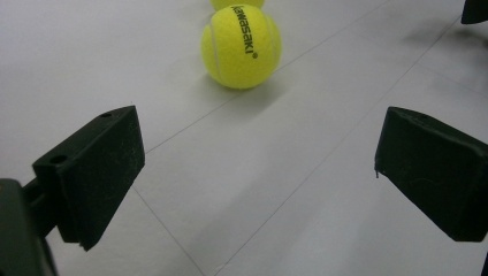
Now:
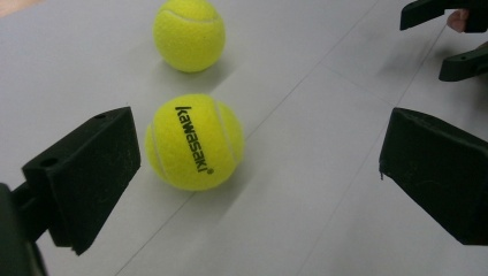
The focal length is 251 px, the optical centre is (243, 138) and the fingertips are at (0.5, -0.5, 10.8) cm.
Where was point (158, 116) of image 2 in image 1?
[216, 14]
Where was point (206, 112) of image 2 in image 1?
[255, 10]
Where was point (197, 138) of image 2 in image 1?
[248, 24]
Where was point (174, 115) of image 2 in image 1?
[230, 10]
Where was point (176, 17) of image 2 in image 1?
out of view
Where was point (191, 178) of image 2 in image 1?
[239, 60]
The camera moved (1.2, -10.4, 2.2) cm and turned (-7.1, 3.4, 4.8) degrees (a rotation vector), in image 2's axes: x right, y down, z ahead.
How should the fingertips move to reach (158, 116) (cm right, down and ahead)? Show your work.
Same point in image 1: (216, 14)
Lens distortion: small
Corrected for the turn = (216, 14) rotated by (7.1, -3.4, -4.8) degrees = (186, -25)
Parallax in y = -25 - 116 = -141 px
Pixels from centre = -25 - 138 = -163 px
Depth = (focal length * move down - pixels from centre * move ahead) / parallax = (251 * (-10.4) - (-163) * 2.2) / (-141) = (-2610.4 - (-358.6)) / (-141) = -2251.8 / (-141) = 16.0 cm
Right of the camera = (x - centre x) * depth / focal length = (158 - 243) * 16.0 / 251 = -5.4 cm
Down from the camera = (y - centre y) * depth / focal length = (116 - 138) * 16.0 / 251 = -1.4 cm
From the fingertips = (right, down, depth) - fingertips = (-5.4, -1.4, 16.0) - (0.5, -0.5, 10.8) = (-5.9, -0.9, 5.2) cm
Between the fingers? no
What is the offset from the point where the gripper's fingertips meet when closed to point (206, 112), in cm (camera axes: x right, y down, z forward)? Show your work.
Same point in image 1: (255, 10)
Lens distortion: small
Corrected for the turn = (255, 10) rotated by (7.1, -3.4, -4.8) degrees = (227, -32)
Parallax in y = -32 - 112 = -144 px
Pixels from centre = -32 - 138 = -170 px
Depth = (focal length * move down - pixels from centre * move ahead) / parallax = (251 * (-10.4) - (-170) * 2.2) / (-144) = (-2610.4 - (-374)) / (-144) = -2236.4 / (-144) = 15.5 cm
Right of the camera = (x - centre x) * depth / focal length = (206 - 243) * 15.5 / 251 = -2.3 cm
Down from the camera = (y - centre y) * depth / focal length = (112 - 138) * 15.5 / 251 = -1.6 cm
From the fingertips = (right, down, depth) - fingertips = (-2.3, -1.6, 15.5) - (0.5, -0.5, 10.8) = (-2.8, -1.1, 4.7) cm
Between the fingers? no
